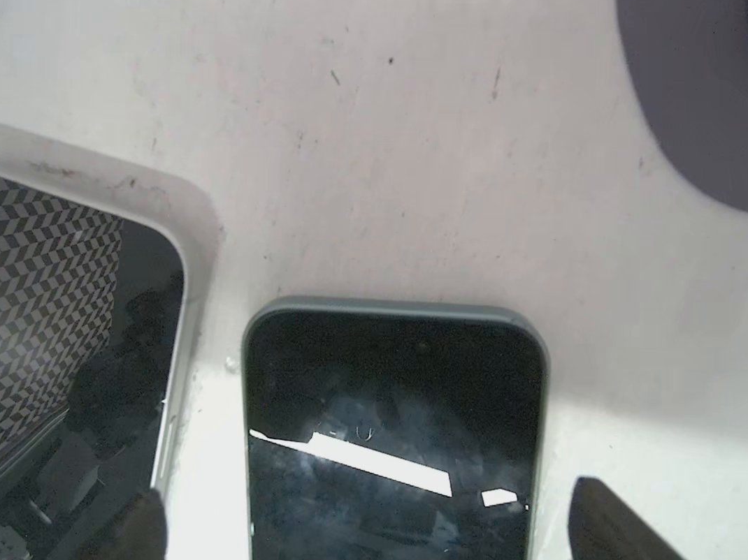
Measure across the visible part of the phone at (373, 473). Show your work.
True size ≈ 7.4 cm
Edges: (248, 473), (535, 473)
Apparent size = 535 - 248 = 287 px
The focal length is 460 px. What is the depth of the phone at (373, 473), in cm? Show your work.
Distance from the camera = focal length * true size / apparent size = 460 * 7.4 / 287 = 11.9 cm
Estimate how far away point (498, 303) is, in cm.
11.4
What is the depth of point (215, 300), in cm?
12.1
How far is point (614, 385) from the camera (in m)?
0.11
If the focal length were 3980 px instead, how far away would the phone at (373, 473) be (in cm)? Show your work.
Distance from the camera = focal length * true size / apparent size = 3980 * 7.4 / 287 = 102.6 cm
